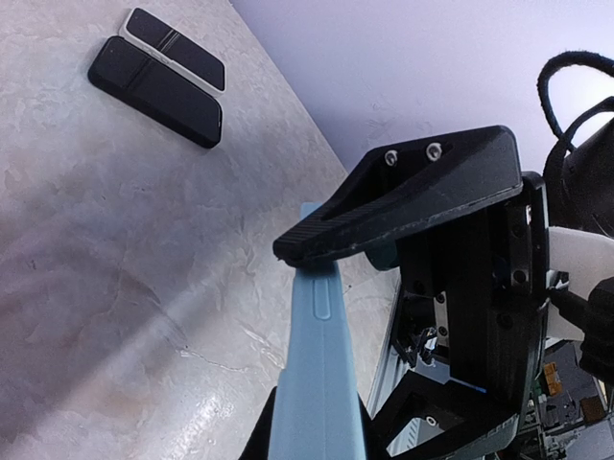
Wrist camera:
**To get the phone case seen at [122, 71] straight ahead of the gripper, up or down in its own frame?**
up

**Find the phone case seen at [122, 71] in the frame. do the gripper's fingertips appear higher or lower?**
lower

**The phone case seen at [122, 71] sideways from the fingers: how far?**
16.7cm to the left

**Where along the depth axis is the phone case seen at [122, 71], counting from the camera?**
~25.0cm

